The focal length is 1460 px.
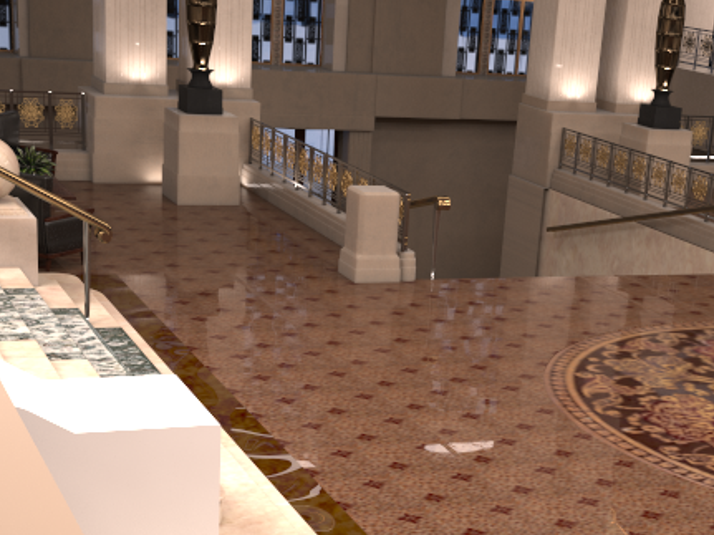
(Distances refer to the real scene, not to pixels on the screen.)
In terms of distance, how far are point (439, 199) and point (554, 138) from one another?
6413 millimetres

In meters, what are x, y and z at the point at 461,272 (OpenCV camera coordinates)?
(1.97, 0.10, 27.82)

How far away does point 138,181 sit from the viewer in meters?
17.8

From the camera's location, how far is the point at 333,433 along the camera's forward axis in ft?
30.6

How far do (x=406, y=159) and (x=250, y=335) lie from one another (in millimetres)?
15721

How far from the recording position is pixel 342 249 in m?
13.8

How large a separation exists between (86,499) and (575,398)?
15.4 ft

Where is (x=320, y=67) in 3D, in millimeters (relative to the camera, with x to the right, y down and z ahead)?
(-591, -3374, 26325)

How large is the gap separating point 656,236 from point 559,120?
2.93 metres

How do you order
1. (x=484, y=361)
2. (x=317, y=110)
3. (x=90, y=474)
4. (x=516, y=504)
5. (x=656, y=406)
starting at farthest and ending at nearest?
(x=317, y=110), (x=484, y=361), (x=656, y=406), (x=516, y=504), (x=90, y=474)

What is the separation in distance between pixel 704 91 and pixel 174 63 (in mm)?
8744

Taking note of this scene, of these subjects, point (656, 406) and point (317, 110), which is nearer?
point (656, 406)

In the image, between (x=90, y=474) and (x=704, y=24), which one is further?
(x=704, y=24)

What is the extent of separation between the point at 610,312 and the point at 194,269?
378 cm

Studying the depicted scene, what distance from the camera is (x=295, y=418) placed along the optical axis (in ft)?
31.4

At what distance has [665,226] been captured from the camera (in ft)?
56.2

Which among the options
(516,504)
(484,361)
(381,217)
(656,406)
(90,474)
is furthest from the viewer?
(381,217)

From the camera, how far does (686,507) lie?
836cm

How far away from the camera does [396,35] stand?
85.4ft

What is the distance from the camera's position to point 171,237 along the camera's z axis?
1490 cm

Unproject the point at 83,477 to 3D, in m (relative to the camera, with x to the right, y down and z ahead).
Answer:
(-1.23, 0.95, 6.63)

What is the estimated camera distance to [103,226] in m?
10.7
